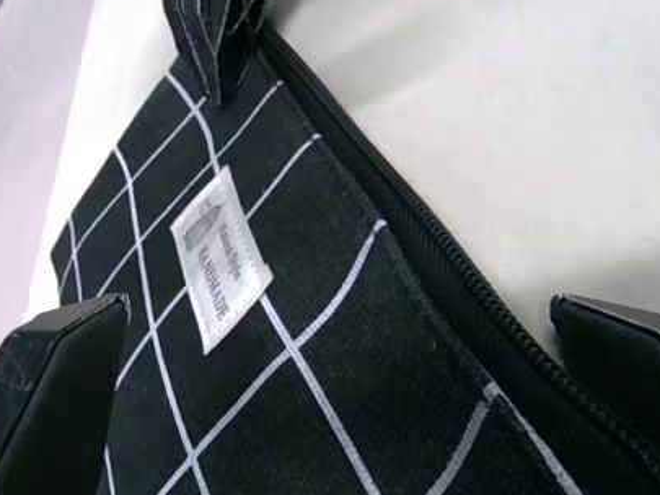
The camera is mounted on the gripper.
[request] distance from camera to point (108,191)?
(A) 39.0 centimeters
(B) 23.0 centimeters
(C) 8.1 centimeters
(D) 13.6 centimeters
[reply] (B) 23.0 centimeters
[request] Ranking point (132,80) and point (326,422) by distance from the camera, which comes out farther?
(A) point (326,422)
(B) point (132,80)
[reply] (B) point (132,80)
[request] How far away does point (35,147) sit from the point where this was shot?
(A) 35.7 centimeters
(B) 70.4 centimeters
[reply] (A) 35.7 centimeters
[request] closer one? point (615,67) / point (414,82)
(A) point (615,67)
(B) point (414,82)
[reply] (A) point (615,67)
